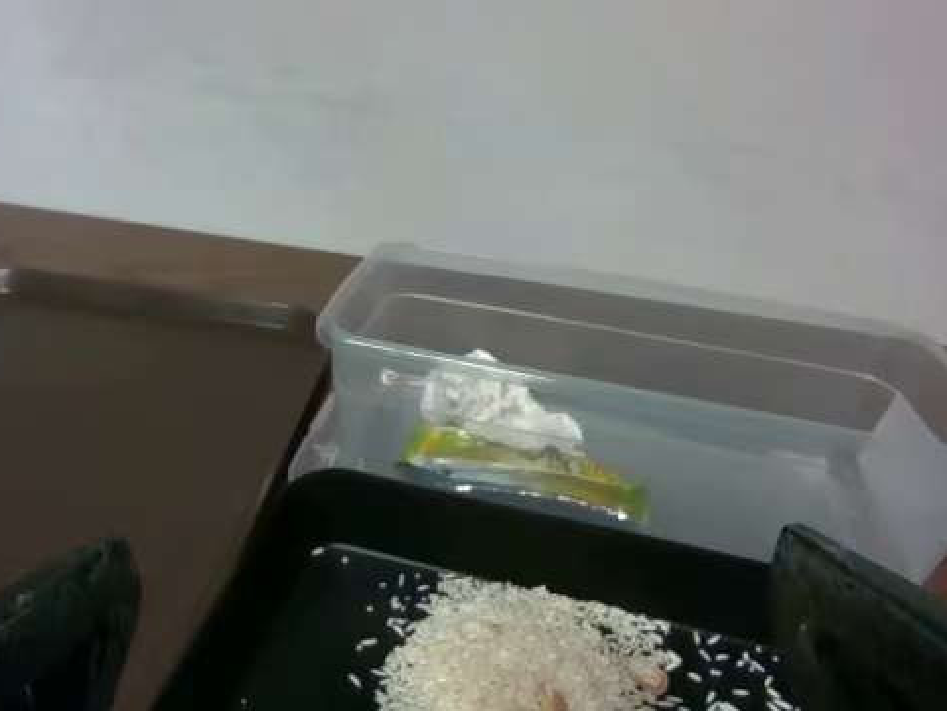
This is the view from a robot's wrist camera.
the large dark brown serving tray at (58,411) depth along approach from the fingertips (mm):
256
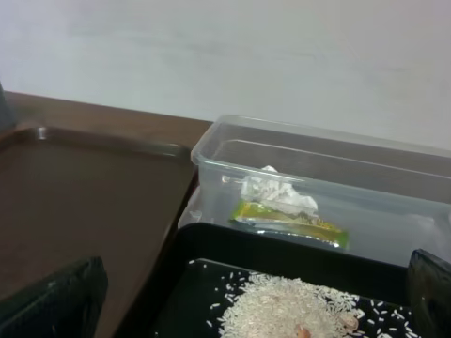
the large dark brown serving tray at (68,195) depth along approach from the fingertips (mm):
256
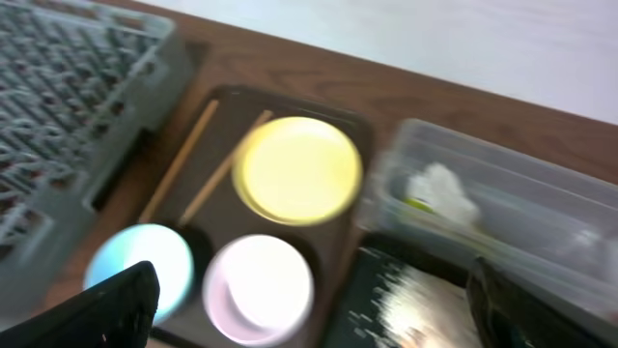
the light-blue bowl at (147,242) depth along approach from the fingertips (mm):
259
